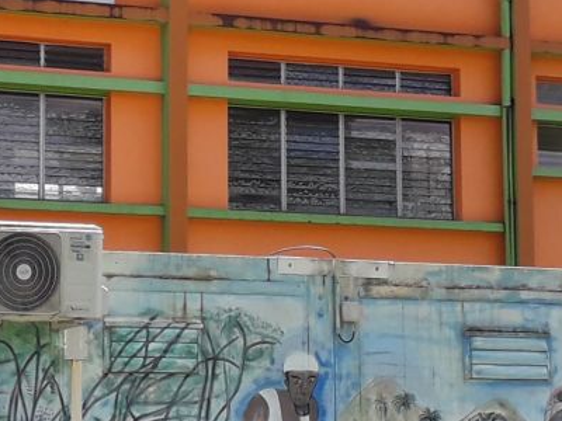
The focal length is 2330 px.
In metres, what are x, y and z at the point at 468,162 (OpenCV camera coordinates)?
(1.46, -0.38, 18.34)

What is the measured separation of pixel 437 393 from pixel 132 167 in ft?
15.7

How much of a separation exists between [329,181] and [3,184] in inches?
104

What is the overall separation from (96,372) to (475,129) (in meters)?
6.88

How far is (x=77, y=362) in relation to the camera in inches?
471

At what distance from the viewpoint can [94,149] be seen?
1721cm

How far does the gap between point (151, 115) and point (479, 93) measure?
2.84 meters

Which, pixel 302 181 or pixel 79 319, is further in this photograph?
pixel 302 181

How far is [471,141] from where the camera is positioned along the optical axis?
1838 cm

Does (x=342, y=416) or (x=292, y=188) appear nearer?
(x=342, y=416)

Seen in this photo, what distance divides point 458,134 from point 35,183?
11.5ft

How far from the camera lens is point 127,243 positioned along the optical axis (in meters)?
17.0

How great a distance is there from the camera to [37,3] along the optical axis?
1680 cm

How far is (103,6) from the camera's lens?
16984 millimetres

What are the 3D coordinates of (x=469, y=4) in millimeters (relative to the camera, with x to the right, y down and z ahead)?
(1490, -1629, 18536)

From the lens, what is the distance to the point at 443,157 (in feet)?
60.5

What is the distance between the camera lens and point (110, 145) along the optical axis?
17123mm

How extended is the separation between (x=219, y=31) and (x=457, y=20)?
2062 mm

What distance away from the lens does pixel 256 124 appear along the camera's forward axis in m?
17.8

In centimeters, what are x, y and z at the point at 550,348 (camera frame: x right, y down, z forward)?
(152, 79, 1336)

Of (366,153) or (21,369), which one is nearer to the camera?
(21,369)
